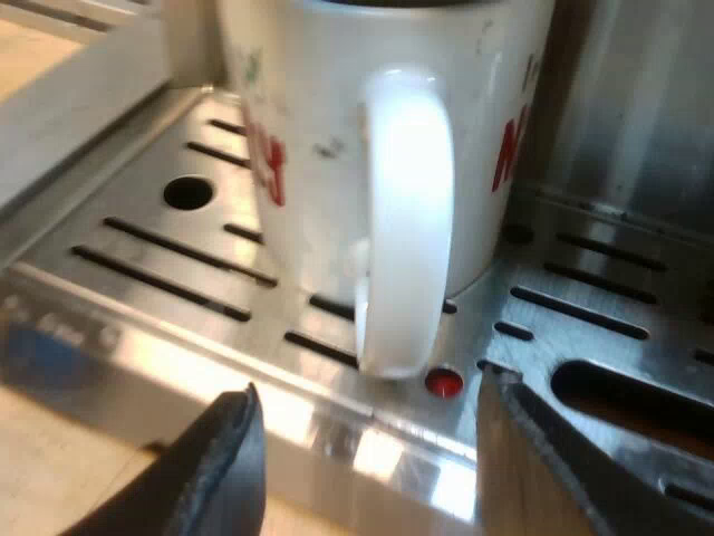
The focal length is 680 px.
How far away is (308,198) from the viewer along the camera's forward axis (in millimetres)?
188

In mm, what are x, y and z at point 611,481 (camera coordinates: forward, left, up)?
(97, -34, -28)

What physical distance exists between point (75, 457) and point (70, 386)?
33 mm

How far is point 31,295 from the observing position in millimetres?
218

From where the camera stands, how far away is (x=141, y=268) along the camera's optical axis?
0.742 feet

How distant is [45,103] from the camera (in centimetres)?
29.5

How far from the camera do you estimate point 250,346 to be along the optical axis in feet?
0.675

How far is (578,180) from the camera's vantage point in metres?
0.243

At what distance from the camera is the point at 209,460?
9.5 centimetres

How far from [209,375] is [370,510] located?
0.060 metres

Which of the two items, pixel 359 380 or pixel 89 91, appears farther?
pixel 89 91

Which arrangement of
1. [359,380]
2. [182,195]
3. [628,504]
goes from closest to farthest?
[628,504] < [359,380] < [182,195]

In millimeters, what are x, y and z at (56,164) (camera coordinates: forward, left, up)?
(265, 119, 44)

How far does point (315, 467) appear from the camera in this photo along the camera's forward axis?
0.606 ft

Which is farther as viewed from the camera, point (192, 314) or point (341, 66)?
point (192, 314)

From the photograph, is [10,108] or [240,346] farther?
[10,108]

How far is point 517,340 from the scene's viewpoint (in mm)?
210

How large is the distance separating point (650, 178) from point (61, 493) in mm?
221

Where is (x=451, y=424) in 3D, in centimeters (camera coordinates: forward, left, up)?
(19.0, -2.3, -4.0)

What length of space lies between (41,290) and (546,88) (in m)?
0.174

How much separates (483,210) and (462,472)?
75 mm

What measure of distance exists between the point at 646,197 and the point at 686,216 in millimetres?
15

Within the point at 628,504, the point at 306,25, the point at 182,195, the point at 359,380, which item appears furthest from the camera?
the point at 182,195
